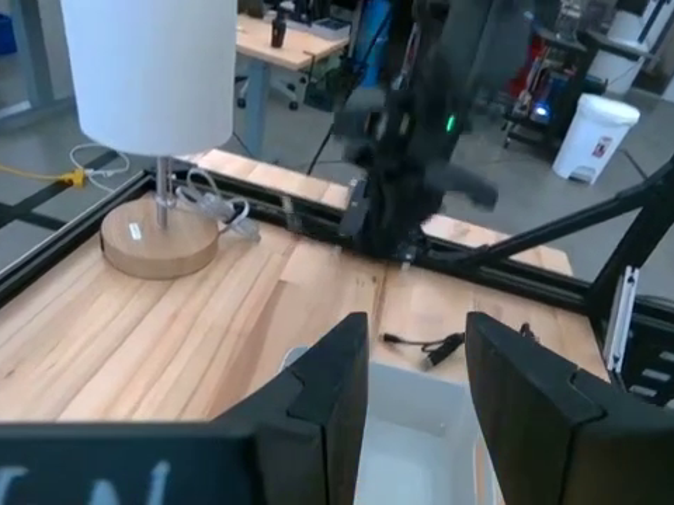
**Question:** Camera-to-point at (514, 171) range?
**Answer:** About 3.39 m.

**Question:** depth from camera for the point at (339, 76)
**Answer:** I'd say 2.06 m.

**Question:** From where the camera sits, does the point at (537, 194) lie nearer than the point at (40, 394)?
**Answer:** No

**Question:** Let me know the depth of the point at (47, 103).
**Answer:** Estimated at 2.62 m.

**Question:** Would you say the point at (183, 295) lies more than 0.2 m from where the camera is?
**Answer:** Yes

**Question:** how far apart the point at (339, 76) and the point at (270, 38)
**Answer:** My estimate is 0.35 m.

**Question:** How far back from the lens is the point at (270, 38)?
**Answer:** Depth: 1.85 m.

**Question:** Please compute the straight-line distance between the point at (40, 394) and the point at (537, 194).
**Answer:** About 3.24 m apart.

